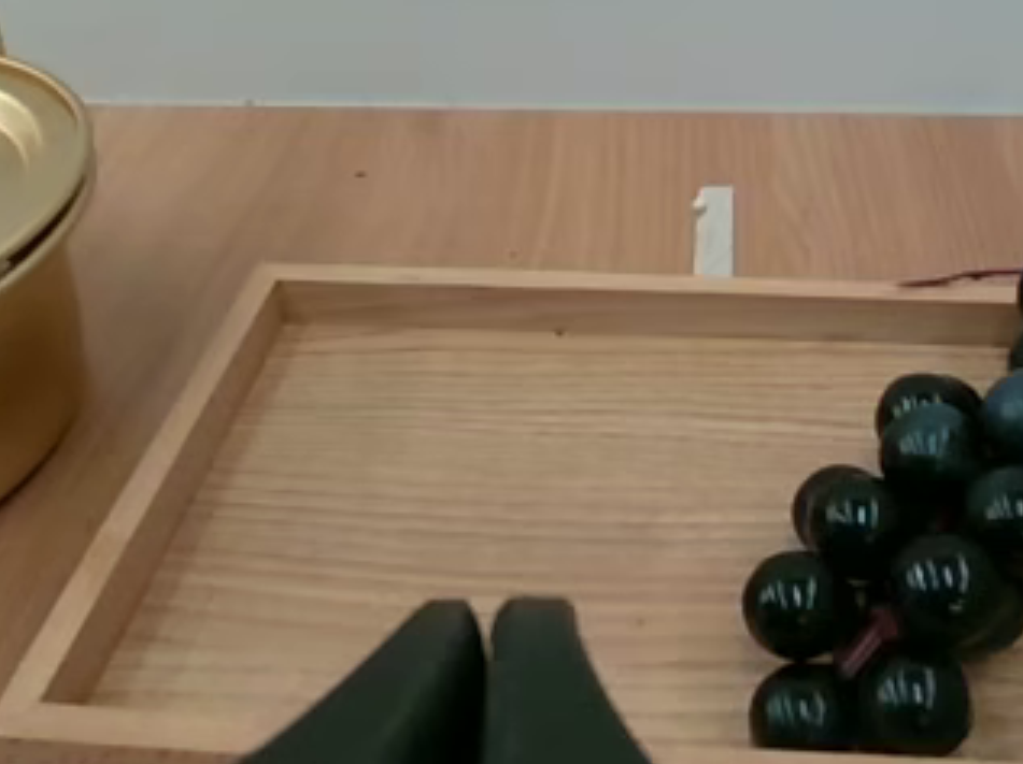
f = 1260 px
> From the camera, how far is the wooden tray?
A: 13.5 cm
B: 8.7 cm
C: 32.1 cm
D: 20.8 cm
C
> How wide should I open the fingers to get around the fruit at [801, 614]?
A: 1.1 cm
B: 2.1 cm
B
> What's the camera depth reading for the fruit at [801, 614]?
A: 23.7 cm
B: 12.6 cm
A
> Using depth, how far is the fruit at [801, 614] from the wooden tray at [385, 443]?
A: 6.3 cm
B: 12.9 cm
B
